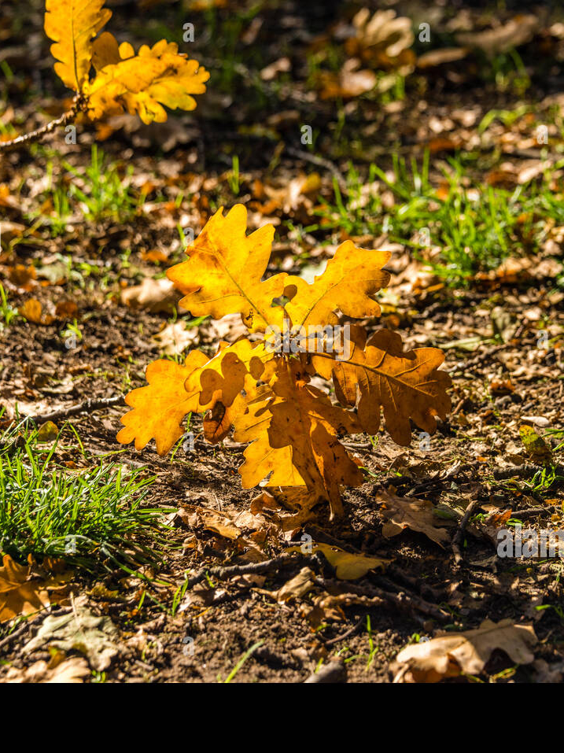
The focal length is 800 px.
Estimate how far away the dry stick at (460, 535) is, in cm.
222.9
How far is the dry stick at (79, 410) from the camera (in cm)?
264.6
